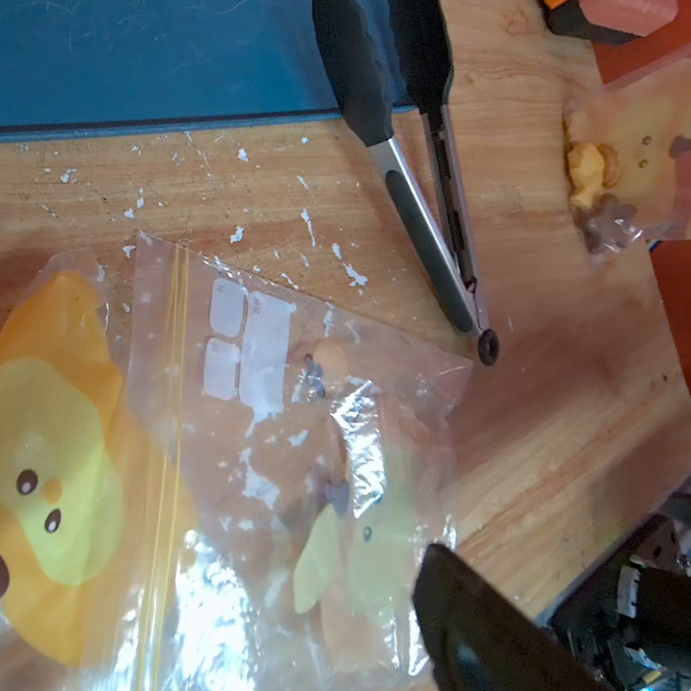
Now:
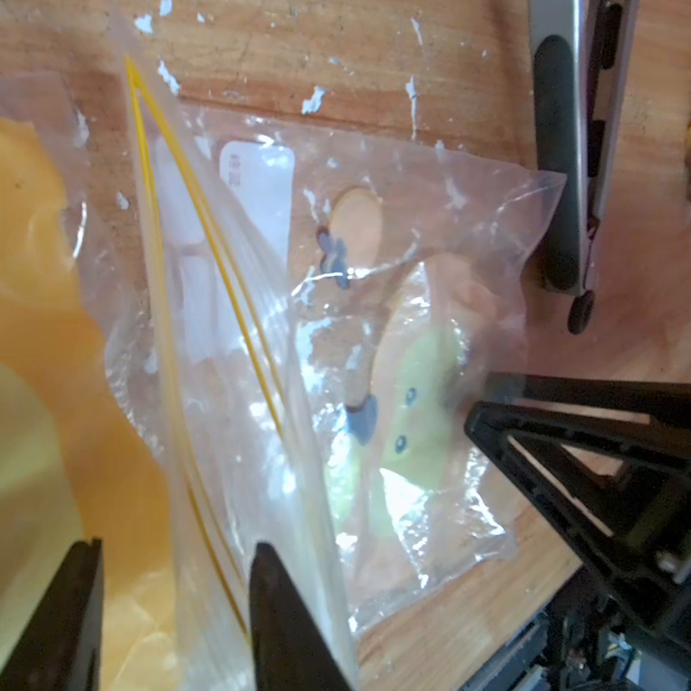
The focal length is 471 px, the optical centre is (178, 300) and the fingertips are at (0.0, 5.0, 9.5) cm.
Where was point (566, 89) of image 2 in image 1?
[410, 200]
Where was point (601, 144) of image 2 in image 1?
[461, 228]
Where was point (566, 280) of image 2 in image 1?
[465, 325]
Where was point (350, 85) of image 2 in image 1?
[261, 221]
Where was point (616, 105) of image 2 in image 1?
[462, 201]
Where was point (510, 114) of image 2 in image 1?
[386, 218]
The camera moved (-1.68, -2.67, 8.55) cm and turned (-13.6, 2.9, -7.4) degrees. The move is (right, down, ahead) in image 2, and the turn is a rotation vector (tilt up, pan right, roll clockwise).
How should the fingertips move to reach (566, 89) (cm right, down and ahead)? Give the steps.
Match in image 1: (410, 200)
Lens distortion: small
With the camera's turn undone = (410, 200) rotated by (13.6, -2.9, 7.4) degrees = (416, 111)
Parallax in x = 416 − 566 = -150 px
Pixels from centre = 416 − 178 = 238 px
Depth = (focal length × move right − pixels from centre × move ahead) / parallax = (471 × (-1.68) − 238 × 8.55) / (-150) = (-791.28 − 2034.9) / (-150) = -2826.18 / (-150) = 18.8 cm
Right of the camera ≈ 15.6 cm
Down from the camera ≈ -7.9 cm
From the fingertips = (right, down, depth) − fingertips = (15.6, -7.9, 18.8) − (0.0, 5.0, 9.5) = (15.6, -12.9, 9.3) cm
Between the fingers? no
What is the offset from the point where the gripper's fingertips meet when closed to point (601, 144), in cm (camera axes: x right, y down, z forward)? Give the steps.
Match in image 1: (461, 228)
Lens distortion: small
With the camera's turn undone = (461, 228) rotated by (13.6, -2.9, 7.4) degrees = (459, 149)
Parallax in x = 459 − 601 = -142 px
Pixels from centre = 459 − 178 = 281 px
Depth = (focal length × move right − pixels from centre × move ahead) / parallax = (471 × (-1.68) − 281 × 8.55) / (-142) = (-791.28 − 2402.55) / (-142) = -3193.83 / (-142) = 22.5 cm
Right of the camera ≈ 20.3 cm
Down from the camera ≈ -7.0 cm
From the fingertips = (right, down, depth) − fingertips = (20.3, -7.0, 22.5) − (0.0, 5.0, 9.5) = (20.3, -12.0, 13.0) cm
Between the fingers? no
